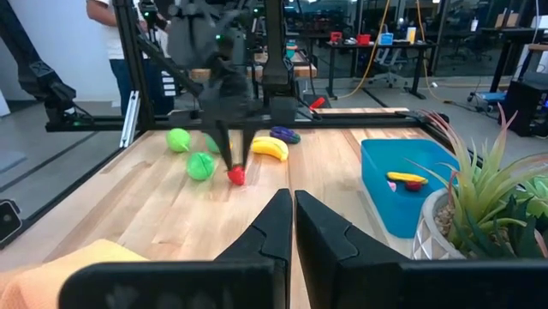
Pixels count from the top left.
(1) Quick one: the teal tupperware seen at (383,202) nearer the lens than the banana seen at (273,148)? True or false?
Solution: true
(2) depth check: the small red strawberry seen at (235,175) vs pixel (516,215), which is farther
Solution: Farther: the small red strawberry seen at (235,175)
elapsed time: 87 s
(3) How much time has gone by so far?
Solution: 87 seconds
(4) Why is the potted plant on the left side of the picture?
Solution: The potted plant is actually on the right side of the picture.
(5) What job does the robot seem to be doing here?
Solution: Picking up toy fruits and vegetables
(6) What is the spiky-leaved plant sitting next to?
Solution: It is next to a blue bin on the wooden table.
